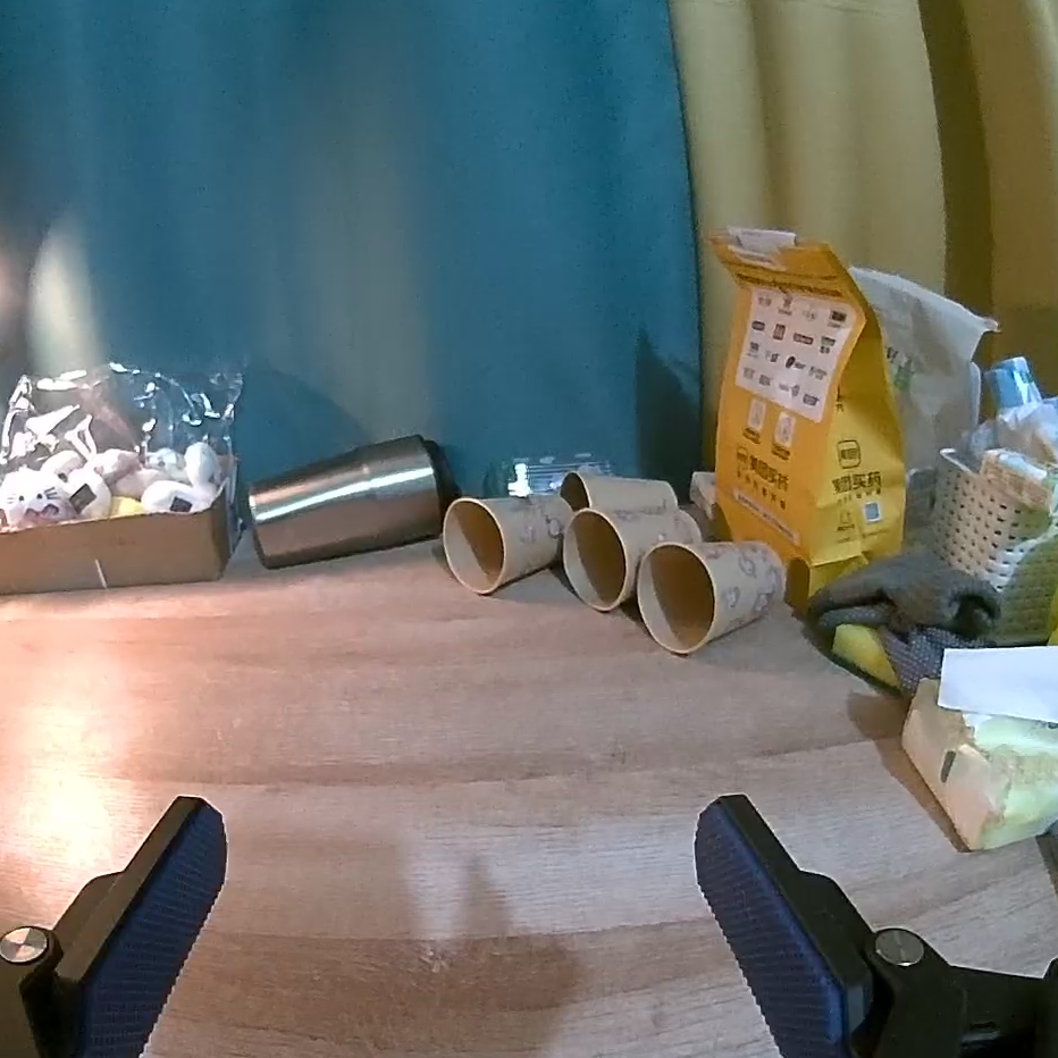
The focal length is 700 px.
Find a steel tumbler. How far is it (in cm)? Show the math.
Position in the image: (346, 515)
Opposite edges: (254, 526), (450, 480)
Apparent size = √((450 - 254)² + (526 - 480)²) = 201 px
Physical size ≈ 16.4 cm
Depth = focal length × physical size / apparent size = 700 × 16.4 / 201 = 57.1 cm
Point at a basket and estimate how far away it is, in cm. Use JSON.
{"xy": [992, 539], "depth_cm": 35.7}
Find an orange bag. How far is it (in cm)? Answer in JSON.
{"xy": [805, 426], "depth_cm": 40.9}
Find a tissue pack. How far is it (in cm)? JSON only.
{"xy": [1026, 755], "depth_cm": 24.5}
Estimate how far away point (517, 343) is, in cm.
57.8
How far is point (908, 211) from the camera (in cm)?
46.3
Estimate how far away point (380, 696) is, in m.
0.410
